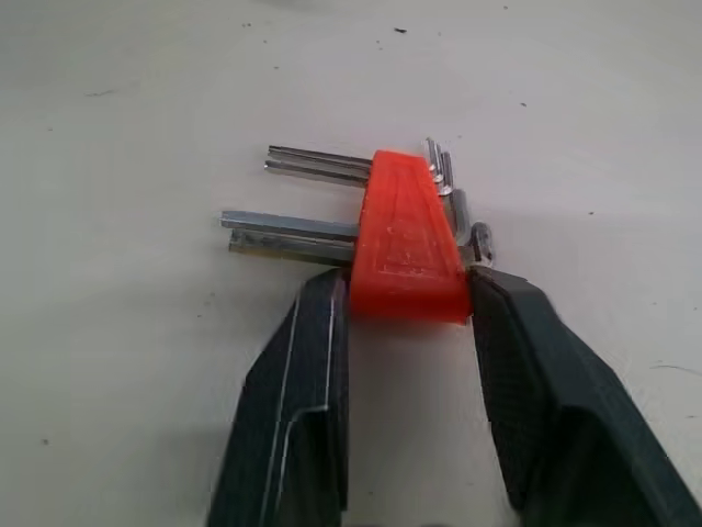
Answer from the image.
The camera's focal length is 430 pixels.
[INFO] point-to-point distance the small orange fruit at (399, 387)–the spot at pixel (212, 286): Not in this picture
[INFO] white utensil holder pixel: Not in frame
[INFO] hex key holder pixel: (406, 235)
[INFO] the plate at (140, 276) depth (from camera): Not visible
